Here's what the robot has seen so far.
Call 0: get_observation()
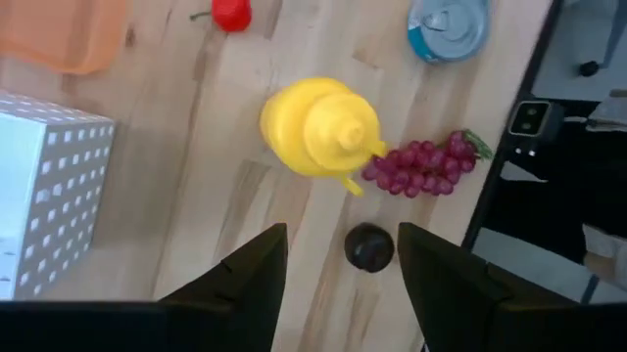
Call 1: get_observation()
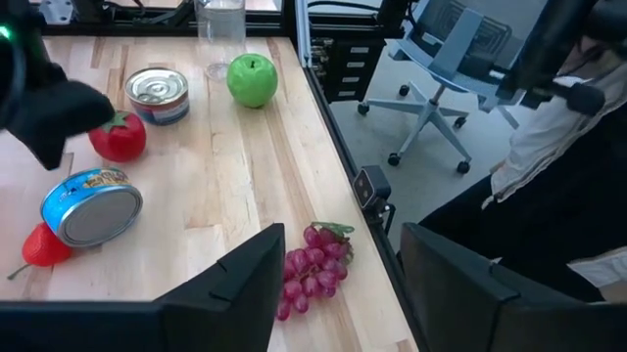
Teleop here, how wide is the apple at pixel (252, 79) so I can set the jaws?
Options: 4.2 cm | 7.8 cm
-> 7.8 cm
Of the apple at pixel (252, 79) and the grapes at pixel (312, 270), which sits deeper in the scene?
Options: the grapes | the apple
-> the apple
